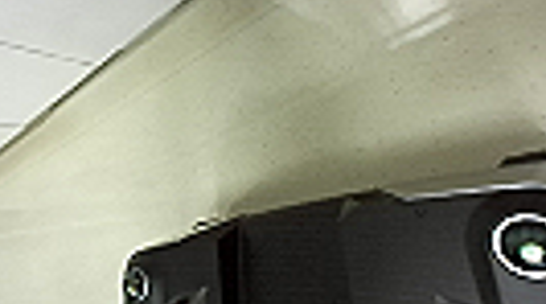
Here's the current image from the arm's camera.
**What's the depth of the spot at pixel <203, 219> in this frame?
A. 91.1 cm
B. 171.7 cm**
A

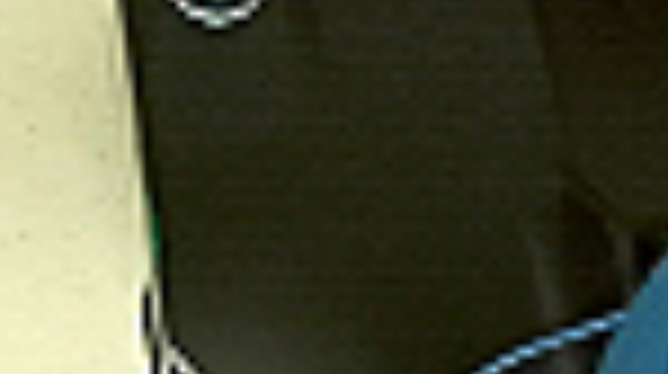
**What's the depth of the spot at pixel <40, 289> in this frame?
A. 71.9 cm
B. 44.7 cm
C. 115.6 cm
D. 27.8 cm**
A

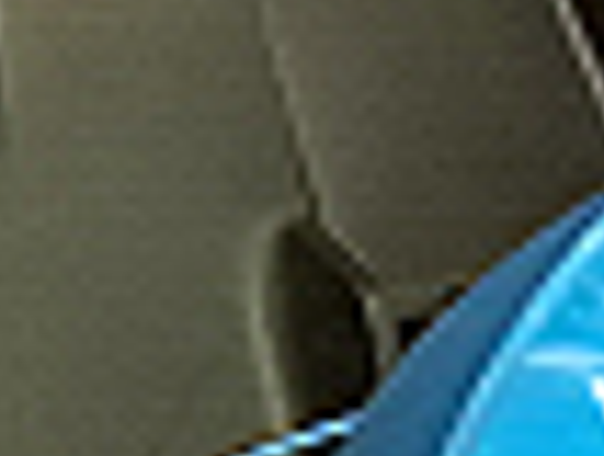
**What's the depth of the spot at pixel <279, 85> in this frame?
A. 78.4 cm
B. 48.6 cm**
B

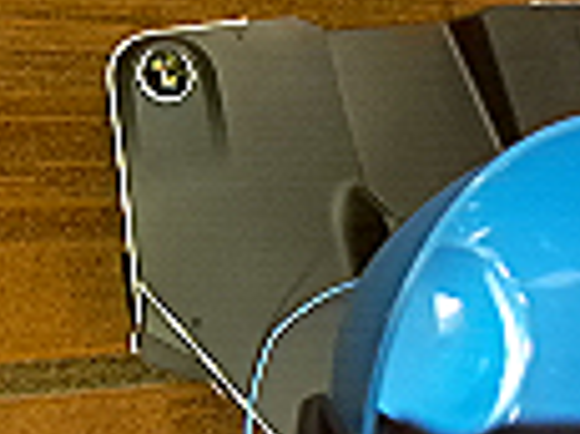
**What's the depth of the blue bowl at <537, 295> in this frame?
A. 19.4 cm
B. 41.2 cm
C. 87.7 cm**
A

